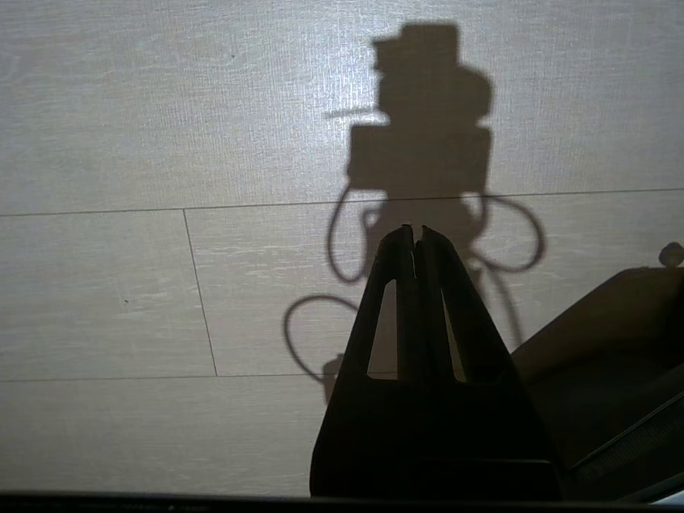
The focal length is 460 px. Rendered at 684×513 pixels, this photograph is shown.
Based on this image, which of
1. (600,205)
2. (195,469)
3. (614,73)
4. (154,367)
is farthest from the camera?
(195,469)

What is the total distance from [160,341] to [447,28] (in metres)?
0.431

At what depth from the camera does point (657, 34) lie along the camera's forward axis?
37.5 cm

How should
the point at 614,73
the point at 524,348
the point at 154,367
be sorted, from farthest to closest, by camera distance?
the point at 154,367, the point at 524,348, the point at 614,73

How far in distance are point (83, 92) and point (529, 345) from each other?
506 millimetres

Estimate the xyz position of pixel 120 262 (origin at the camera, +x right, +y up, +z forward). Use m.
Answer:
(-0.229, -0.006, 0.495)

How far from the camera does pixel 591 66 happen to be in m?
0.389

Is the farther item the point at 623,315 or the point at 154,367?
the point at 154,367

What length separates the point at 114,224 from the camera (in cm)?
48.0

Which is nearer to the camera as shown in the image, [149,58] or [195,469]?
[149,58]

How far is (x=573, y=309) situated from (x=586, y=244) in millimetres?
73

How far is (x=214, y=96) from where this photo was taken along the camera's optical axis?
1.399 feet

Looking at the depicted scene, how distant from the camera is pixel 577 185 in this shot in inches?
16.78

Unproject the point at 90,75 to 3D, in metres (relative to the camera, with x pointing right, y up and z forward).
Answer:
(-0.224, 0.163, 0.430)

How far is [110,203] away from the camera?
473 mm

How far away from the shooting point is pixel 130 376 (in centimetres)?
54.7

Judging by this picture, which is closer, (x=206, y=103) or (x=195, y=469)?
(x=206, y=103)

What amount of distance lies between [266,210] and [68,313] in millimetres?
256

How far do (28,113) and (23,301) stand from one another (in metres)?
0.203

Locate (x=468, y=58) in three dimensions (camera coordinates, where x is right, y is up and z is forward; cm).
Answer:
(11.0, 17.2, 39.6)

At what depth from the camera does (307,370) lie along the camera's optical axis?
524mm

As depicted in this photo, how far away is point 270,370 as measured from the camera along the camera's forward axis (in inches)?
20.79

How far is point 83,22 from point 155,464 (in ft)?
1.634
